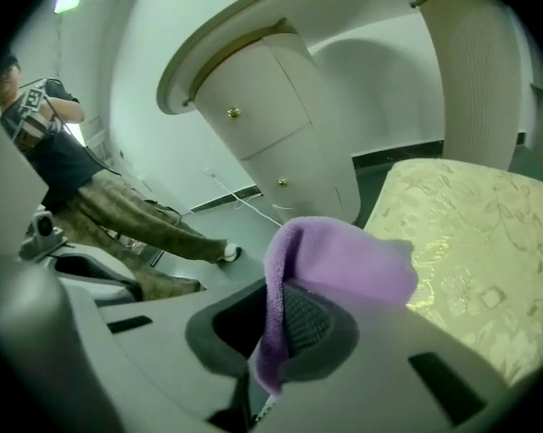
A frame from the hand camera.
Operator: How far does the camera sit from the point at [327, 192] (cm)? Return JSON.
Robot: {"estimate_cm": 41.4}
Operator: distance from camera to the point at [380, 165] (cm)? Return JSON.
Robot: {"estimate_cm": 68.9}
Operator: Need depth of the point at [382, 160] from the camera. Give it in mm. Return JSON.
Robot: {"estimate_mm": 671}
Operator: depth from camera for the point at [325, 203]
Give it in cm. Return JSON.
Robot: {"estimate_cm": 43.9}
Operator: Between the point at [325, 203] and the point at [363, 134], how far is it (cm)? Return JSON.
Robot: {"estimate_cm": 57.0}
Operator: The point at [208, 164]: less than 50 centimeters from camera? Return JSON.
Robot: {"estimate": false}
